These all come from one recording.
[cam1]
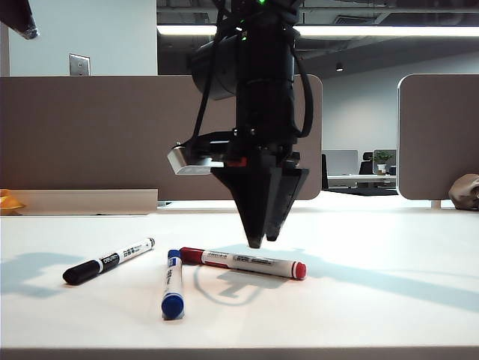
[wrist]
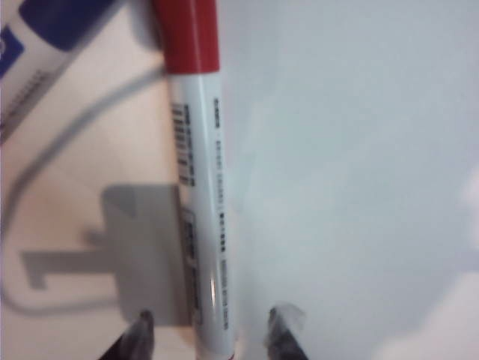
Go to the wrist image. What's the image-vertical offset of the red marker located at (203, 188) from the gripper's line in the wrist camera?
Seen from the wrist camera, the red marker located at (203, 188) sits off the gripper axis vertically, at 2.2 centimetres up.
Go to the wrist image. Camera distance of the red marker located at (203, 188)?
The red marker located at (203, 188) sits 10.9 centimetres from the camera.
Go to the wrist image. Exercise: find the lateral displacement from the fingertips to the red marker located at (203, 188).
Relative to the jaws, the side-to-side position of the red marker located at (203, 188) is 0.5 centimetres left.
